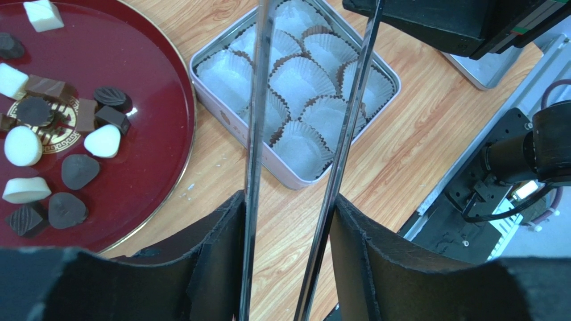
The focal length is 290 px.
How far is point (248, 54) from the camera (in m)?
0.338
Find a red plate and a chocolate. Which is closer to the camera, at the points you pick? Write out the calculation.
Red plate: at (109, 49), depth ≈ 32.7 cm
Chocolate: at (80, 166), depth ≈ 28.0 cm
Depths: 28.0 < 32.7
Answer: chocolate
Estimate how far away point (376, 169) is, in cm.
37.9
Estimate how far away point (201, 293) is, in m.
0.072
